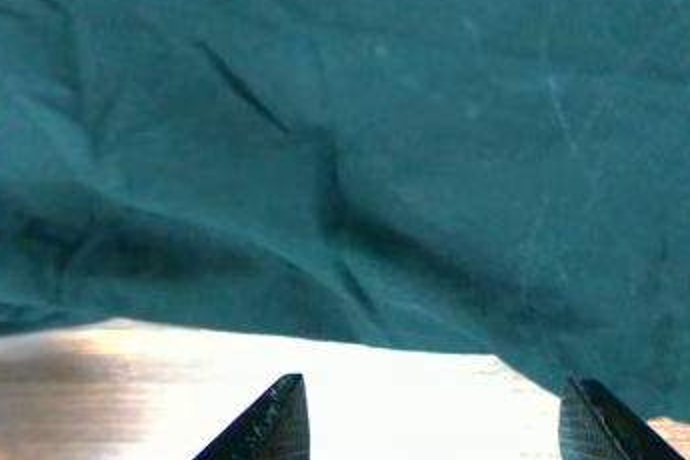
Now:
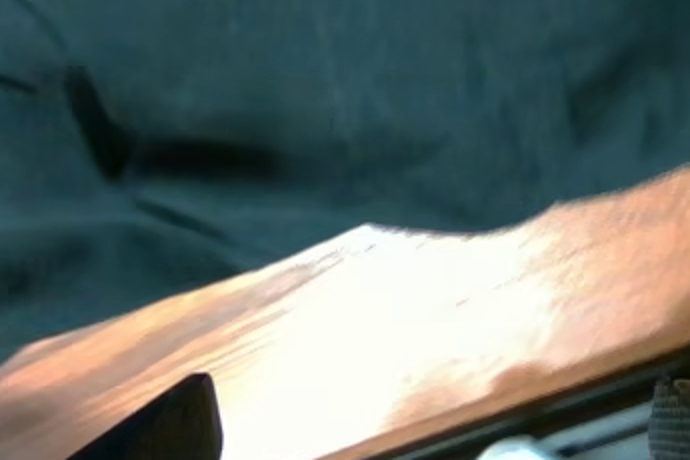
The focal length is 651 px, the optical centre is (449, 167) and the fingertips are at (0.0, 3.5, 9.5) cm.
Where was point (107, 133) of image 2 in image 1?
[333, 192]
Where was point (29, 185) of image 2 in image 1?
[250, 203]
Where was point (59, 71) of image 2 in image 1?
[311, 124]
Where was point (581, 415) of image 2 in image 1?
out of view
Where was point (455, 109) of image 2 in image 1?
[621, 303]
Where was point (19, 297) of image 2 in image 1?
[170, 281]
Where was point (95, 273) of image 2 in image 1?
[243, 289]
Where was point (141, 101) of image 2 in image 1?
[370, 179]
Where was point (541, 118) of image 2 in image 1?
out of view
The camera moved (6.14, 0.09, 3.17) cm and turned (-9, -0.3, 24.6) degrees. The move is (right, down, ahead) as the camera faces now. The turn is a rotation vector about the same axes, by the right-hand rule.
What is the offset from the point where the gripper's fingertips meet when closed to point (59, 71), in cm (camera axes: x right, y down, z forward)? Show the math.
Match in image 1: (311, 124)
Lens distortion: small
Corrected for the turn = (311, 124) rotated by (9, 0.3, -24.6) degrees = (285, 85)
Parallax in x = 285 − 59 = 226 px
Pixels from centre = 285 − 449 = -164 px
Depth = (focal length × move right − pixels from centre × move ahead) / parallax = (651 × 6.14 − (-164) × 3.17) / 226 = (3997.14 − (-519.88)) / 226 = 4517.02 / 226 = 20.0 cm
Right of the camera = (x − centre x) × depth / focal length = (59 − 449) × 20.0 / 651 = -12.0 cm
Down from the camera = (y − centre y) × depth / focal length = (71 − 167) × 20.0 / 651 = -2.9 cm
Offset = (right, down, depth) − fingertips = (-12.0, -2.9, 20.0) − (0.0, 3.5, 9.5) = (-12.0, -6.4, 10.5) cm
If I closed now, would that point be between the fingertips? no
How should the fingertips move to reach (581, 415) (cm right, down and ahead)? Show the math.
Match in image 1: out of view, so can't triangulate
Depth ≈ 24.1 cm
Right of the camera = (x − centre x) × depth / focal length = (581 − 449) × 24.1 / 651 = 4.9 cm
Down from the camera = (y − centre y) × depth / focal length = (415 − 167) × 24.1 / 651 = 9.2 cm
Offset = (right, down, depth) − fingertips = (4.9, 9.2, 24.1) − (0.0, 3.5, 9.5) = (4.9, 5.7, 14.6) cm
If I closed now, would that point be between the fingertips? no
